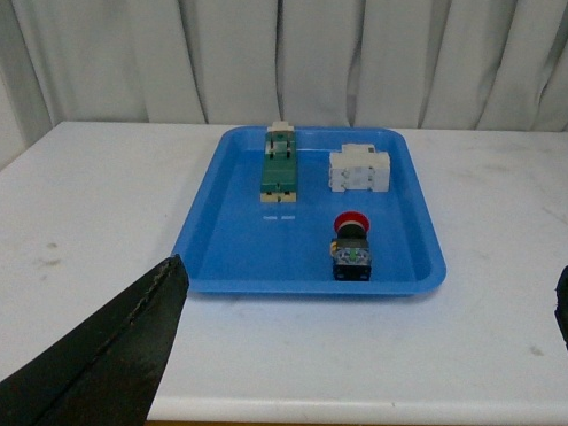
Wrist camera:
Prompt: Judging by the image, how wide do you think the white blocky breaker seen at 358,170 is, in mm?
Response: about 75 millimetres

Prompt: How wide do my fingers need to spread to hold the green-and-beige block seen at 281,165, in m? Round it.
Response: about 0.04 metres

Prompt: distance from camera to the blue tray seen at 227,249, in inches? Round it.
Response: about 20 inches

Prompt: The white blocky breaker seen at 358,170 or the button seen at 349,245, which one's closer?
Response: the button

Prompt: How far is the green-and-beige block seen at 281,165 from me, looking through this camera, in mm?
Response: about 581 millimetres

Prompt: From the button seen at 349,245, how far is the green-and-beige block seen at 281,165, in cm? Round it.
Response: about 17 centimetres

